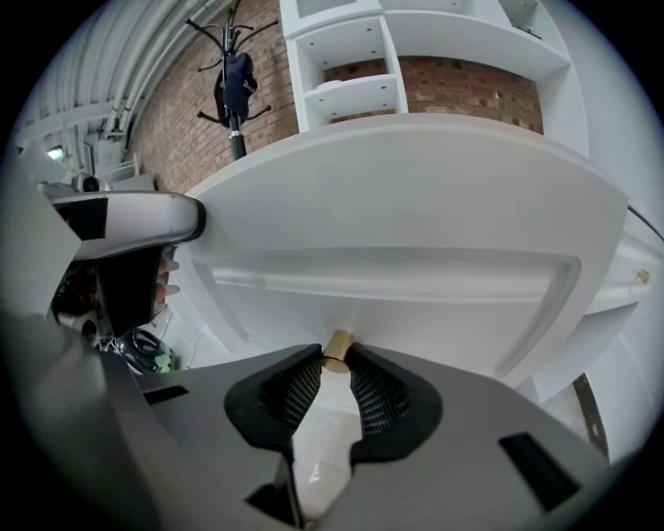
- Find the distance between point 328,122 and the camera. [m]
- around 0.489 metres
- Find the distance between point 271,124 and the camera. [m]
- around 0.626 metres
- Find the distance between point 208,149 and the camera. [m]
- around 0.778 metres
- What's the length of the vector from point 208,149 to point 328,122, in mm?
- around 961 millimetres
